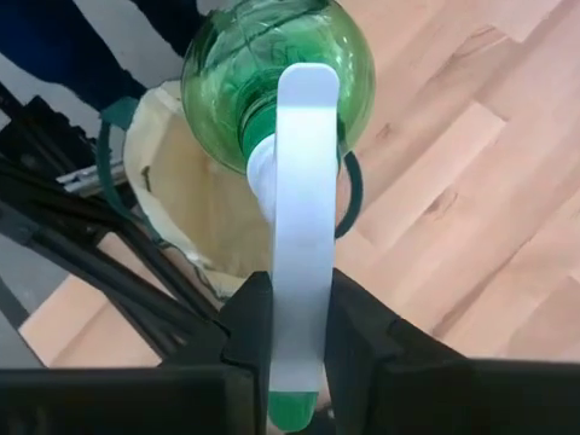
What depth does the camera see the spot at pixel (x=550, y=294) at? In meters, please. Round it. 0.40
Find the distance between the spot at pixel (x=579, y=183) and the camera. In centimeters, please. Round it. 41
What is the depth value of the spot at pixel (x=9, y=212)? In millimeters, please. 224
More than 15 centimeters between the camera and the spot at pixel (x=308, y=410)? No
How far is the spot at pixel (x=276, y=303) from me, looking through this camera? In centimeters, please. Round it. 9
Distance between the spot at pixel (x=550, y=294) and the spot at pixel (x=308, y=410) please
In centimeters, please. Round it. 39
